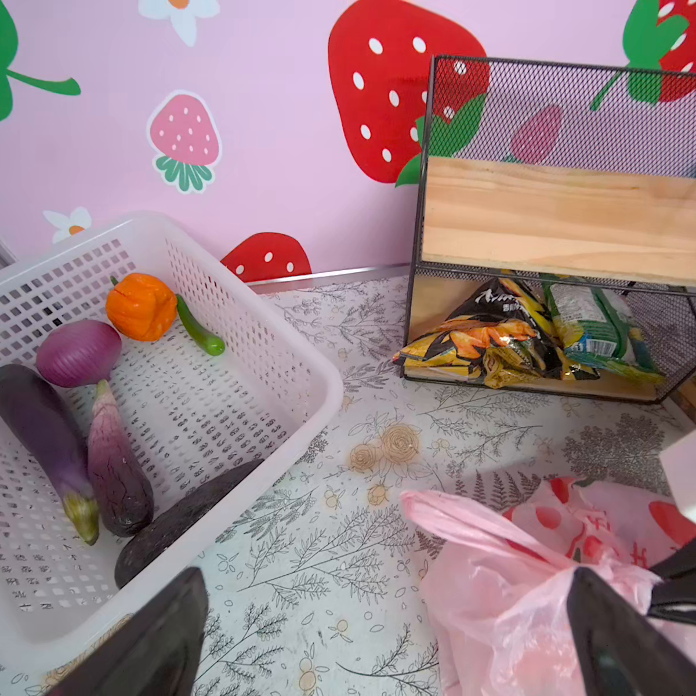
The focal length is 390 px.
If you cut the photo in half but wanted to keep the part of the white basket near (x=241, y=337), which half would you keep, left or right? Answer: Left.
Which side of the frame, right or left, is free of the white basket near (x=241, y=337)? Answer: Right.
